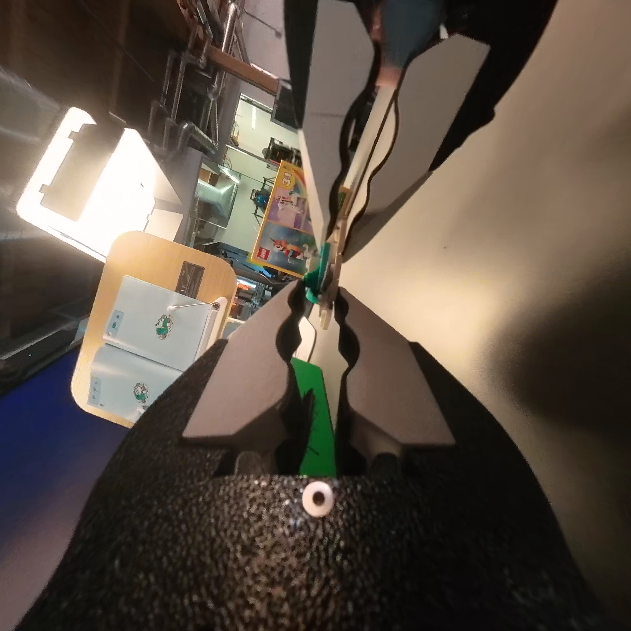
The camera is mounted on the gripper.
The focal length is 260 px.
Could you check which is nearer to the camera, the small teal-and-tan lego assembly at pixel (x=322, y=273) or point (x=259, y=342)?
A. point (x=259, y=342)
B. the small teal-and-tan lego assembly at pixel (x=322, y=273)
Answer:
A
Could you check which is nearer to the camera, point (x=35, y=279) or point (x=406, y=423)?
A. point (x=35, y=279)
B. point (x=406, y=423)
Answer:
B
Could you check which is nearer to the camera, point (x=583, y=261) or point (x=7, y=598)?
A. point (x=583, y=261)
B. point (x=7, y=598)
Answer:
A
